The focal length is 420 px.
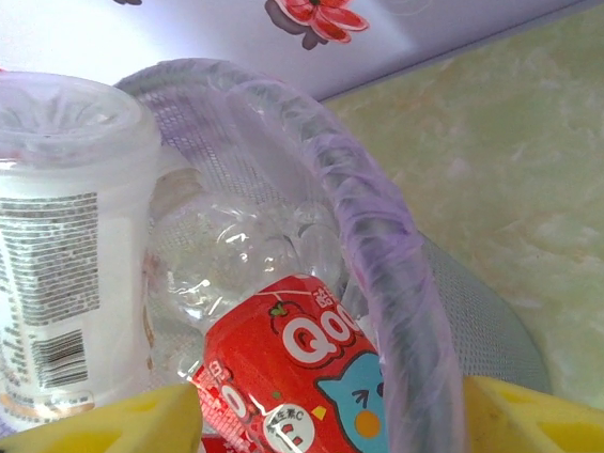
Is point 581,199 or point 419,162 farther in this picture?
point 419,162

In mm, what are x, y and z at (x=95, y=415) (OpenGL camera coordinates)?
(-37, -34, -76)

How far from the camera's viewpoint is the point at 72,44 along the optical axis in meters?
0.46

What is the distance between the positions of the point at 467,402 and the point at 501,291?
0.26 metres

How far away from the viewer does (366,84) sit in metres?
0.47

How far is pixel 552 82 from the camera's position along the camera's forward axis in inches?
13.14

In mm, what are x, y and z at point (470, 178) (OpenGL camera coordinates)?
(147, 41, -356)

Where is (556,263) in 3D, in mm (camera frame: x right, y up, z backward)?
(189, -27, -299)

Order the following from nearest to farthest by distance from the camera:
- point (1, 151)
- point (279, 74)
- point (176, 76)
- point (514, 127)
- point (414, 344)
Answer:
point (414, 344), point (1, 151), point (176, 76), point (514, 127), point (279, 74)

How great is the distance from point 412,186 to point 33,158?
12.75 inches

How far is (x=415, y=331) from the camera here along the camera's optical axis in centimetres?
7.1

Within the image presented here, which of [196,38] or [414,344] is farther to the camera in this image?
[196,38]

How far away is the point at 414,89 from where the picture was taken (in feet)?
1.37

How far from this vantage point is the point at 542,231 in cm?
31.0

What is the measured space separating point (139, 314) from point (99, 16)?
0.36 metres

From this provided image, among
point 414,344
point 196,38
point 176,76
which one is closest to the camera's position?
point 414,344

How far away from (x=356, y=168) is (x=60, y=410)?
170 mm

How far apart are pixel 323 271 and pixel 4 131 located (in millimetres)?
127

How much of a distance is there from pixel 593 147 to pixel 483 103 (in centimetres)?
10.0

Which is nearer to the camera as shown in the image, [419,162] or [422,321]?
[422,321]

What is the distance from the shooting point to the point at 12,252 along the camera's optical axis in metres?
0.14

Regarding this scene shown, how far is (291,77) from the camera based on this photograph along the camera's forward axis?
0.48m

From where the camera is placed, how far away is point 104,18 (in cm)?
42.1
